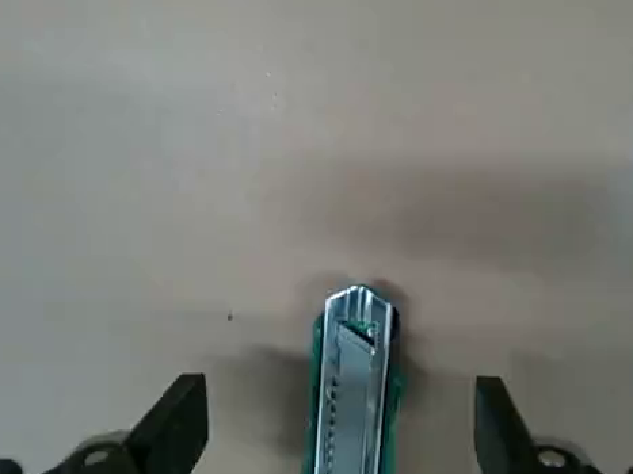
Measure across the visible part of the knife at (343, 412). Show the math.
Physical size ≈ 2.7 cm
Edge pixels: (310, 410), (395, 416)
Apparent size = √((395 - 310)² + (416 - 410)²) = 85 px
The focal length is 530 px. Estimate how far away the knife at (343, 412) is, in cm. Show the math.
Depth = focal length × physical size / apparent size = 530 × 2.7 / 85 = 16.8 cm
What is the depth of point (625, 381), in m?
0.173
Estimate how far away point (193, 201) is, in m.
0.176
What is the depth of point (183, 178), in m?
0.175
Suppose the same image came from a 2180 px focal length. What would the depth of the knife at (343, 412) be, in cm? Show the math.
Depth = focal length × physical size / apparent size = 2180 × 2.7 / 85 = 69.2 cm
